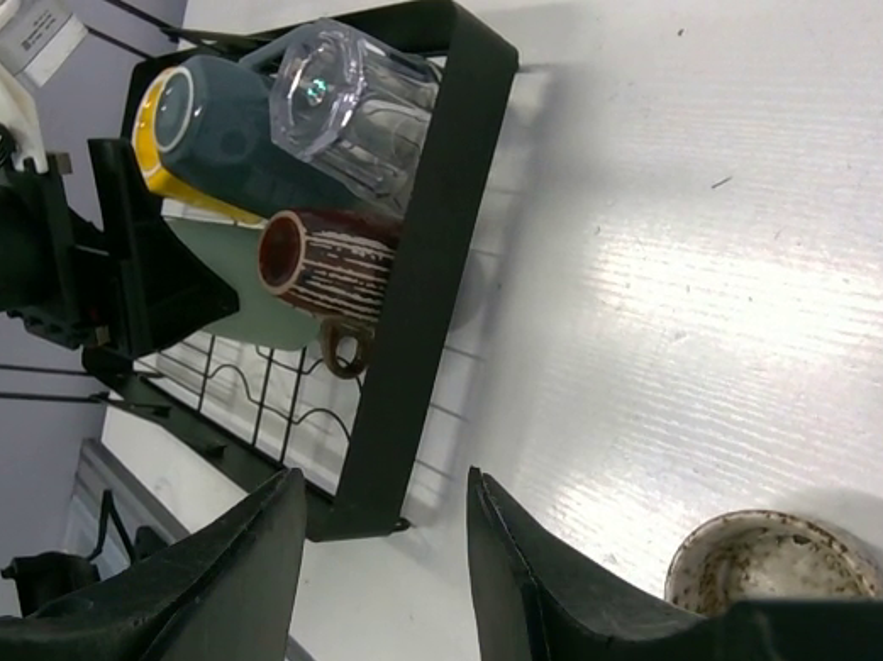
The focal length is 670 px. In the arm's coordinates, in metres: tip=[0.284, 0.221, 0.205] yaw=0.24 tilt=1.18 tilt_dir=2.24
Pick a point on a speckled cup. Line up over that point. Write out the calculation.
Speckled cup: pixel (744, 555)
Where the gripper would land: (720, 485)
Offset right in the picture ≈ 0.012 m
Offset up in the picture ≈ -0.029 m
Picture right, in the arm's axes = (cos(yaw), sin(yaw)) = (cos(0.24), sin(0.24)) = (0.971, 0.238)
Picture up, in the arm's axes = (-sin(yaw), cos(yaw)) = (-0.238, 0.971)
Move = offset right · picture right + offset up · picture up = 0.012 · (0.971, 0.238) + (-0.029) · (-0.238, 0.971) = (0.019, -0.025) m
Target = tip + move = (0.284, 0.221) + (0.019, -0.025) = (0.303, 0.196) m
Distance to move = √(0.019² + (-0.025)²) = 0.031 m
Already lined up (within 0.02 m)? 0.031 ≥ 0.02, so no
